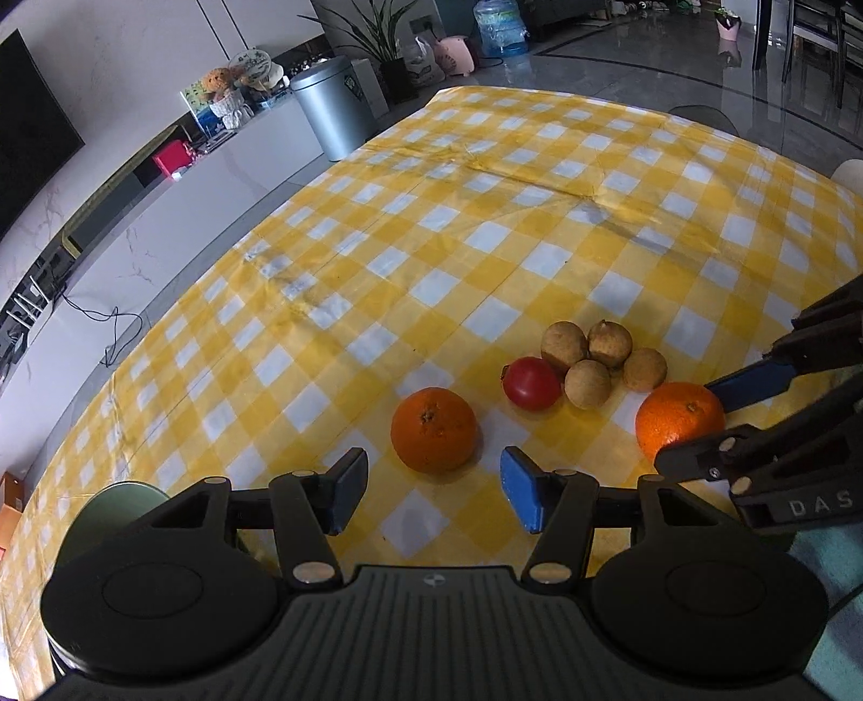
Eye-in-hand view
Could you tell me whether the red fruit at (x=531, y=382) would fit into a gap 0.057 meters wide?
yes
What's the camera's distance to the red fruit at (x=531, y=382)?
206 millimeters
